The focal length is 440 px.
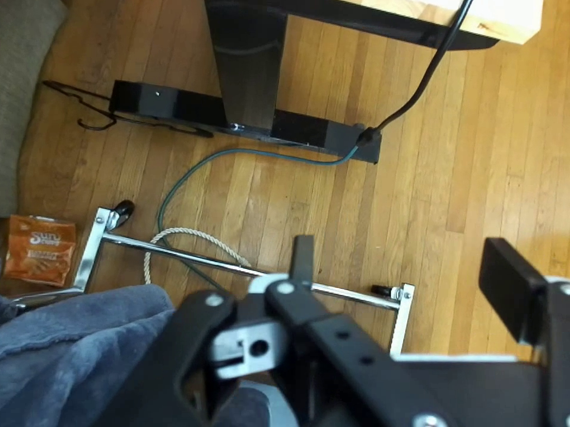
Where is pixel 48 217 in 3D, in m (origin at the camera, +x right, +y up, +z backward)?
(-0.553, -0.009, -1.069)

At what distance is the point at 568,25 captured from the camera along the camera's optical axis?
1234 mm

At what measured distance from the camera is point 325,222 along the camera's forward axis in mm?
1114

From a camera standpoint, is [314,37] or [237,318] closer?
[237,318]

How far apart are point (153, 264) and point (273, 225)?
0.301 m

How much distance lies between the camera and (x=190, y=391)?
0.289ft

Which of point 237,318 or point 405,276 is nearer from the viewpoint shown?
point 237,318

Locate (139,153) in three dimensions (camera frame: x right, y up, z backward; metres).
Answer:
(-0.354, 0.148, -1.102)

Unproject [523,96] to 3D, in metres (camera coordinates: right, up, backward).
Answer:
(0.680, 0.335, -1.198)

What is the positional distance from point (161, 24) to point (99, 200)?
47.4 centimetres

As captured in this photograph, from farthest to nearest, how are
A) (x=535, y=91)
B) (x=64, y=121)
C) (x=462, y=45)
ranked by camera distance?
1. (x=535, y=91)
2. (x=64, y=121)
3. (x=462, y=45)

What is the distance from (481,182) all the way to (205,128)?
743mm

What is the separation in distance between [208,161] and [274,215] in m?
0.213

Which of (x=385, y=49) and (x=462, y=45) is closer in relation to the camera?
(x=462, y=45)

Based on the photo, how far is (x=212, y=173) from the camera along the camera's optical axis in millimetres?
1108

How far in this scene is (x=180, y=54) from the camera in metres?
1.134

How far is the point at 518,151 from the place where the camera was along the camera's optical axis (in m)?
1.177

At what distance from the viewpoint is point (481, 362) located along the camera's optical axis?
0.093 m

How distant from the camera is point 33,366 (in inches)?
10.95

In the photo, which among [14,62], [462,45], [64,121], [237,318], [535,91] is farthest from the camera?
[535,91]

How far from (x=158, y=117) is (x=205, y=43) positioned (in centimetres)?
28.5

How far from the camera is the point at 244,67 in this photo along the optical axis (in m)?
0.671

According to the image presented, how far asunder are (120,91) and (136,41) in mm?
214
